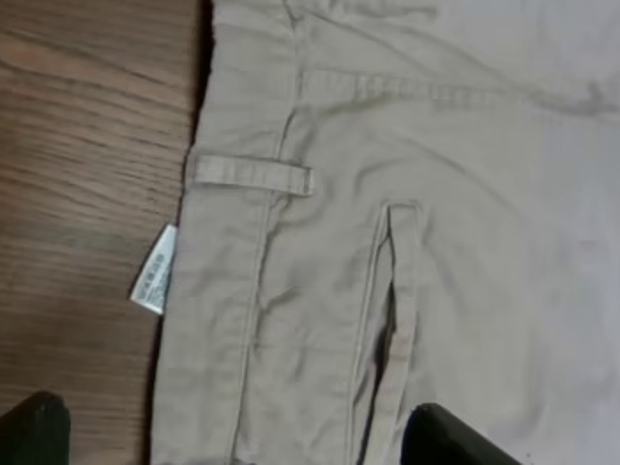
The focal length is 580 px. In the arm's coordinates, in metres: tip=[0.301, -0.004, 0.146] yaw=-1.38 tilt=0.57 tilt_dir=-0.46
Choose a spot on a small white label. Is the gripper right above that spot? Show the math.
Small white label: pixel (154, 266)
Spot straight below the gripper: (103, 294)
Error right in the image ≈ 0.022 m
Error up in the image ≈ 0.012 m
Image right, in the arm's axes = (cos(yaw), sin(yaw)) = (cos(-1.38), sin(-1.38)) = (0.190, -0.982)
Image up, in the arm's axes = (-sin(yaw), cos(yaw)) = (0.982, 0.190)
Move = error right * image right + error up * image up = 0.022 * (0.190, -0.982) + 0.012 * (0.982, 0.190) = (0.016, -0.019) m
Goal = tip + move = (0.301, -0.004) + (0.016, -0.019) = (0.317, -0.023) m
Distance to move = sqrt(0.016^2 + (-0.019)^2) = 0.025 m
Lined up (within 0.02 m)? 0.025 >= 0.02, so no
